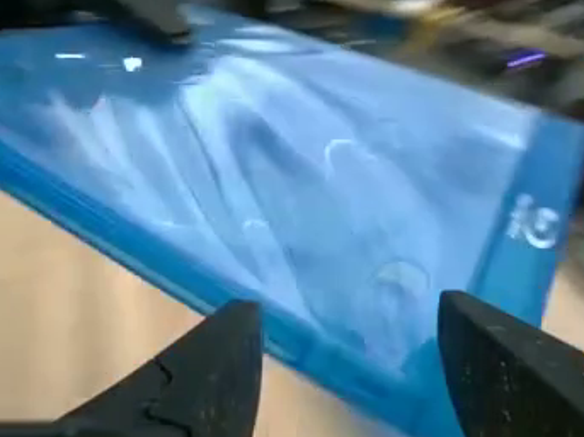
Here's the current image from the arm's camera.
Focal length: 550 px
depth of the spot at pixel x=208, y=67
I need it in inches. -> 7.1
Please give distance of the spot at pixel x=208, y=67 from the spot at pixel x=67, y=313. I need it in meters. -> 0.295
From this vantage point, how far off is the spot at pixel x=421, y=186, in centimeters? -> 16.2
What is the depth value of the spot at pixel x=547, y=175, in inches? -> 6.7
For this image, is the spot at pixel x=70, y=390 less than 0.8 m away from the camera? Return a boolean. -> True
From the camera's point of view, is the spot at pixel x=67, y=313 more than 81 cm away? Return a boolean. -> False
